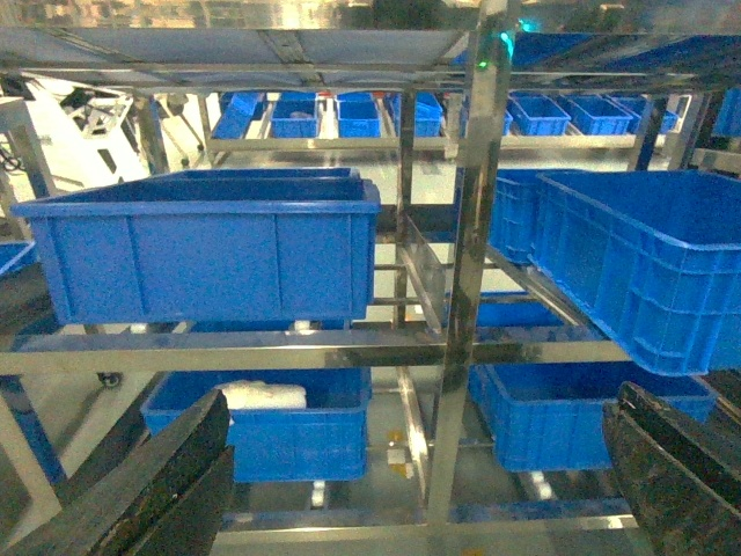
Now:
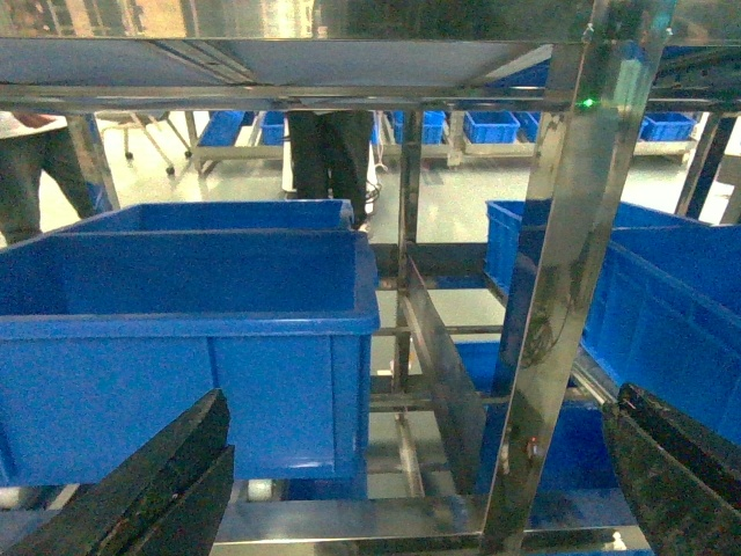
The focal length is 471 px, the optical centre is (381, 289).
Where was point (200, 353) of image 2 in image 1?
[269, 226]
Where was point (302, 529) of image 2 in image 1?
[331, 341]
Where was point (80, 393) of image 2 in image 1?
[192, 253]
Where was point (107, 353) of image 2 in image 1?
[211, 226]
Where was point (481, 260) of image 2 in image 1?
hidden
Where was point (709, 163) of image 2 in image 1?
[647, 137]
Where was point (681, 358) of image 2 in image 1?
[582, 245]
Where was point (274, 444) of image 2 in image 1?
[312, 292]
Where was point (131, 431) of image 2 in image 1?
[221, 281]
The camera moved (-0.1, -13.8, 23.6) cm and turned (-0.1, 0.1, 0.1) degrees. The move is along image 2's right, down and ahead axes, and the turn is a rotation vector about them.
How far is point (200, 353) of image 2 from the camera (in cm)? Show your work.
Match in image 1: (269, 226)
Lens distortion: small
Corrected for the turn = (269, 226) rotated by (0.1, -0.1, -0.1) degrees = (268, 225)
Shift in y = 225 - 353 = -128 px
Pixels from centre = 225 - 289 = -64 px
Depth = (focal length · move down - pixels from centre · move ahead) / shift = (471 · (-13.8) - (-64) · 23.6) / (-128) = (-6499.8 - (-1510.4)) / (-128) = -4989.4 / (-128) = 39.0 cm
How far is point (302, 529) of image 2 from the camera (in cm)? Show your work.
Match in image 1: (331, 341)
Lens distortion: small
Corrected for the turn = (331, 341) rotated by (0.1, -0.1, -0.1) degrees = (330, 340)
Shift in y = 340 - 529 = -189 px
Pixels from centre = 340 - 289 = 51 px
Depth = (focal length · move down - pixels from centre · move ahead) / shift = (471 · (-13.8) - 51 · 23.6) / (-189) = (-6499.8 - 1203.6) / (-189) = -7703.4 / (-189) = 40.8 cm
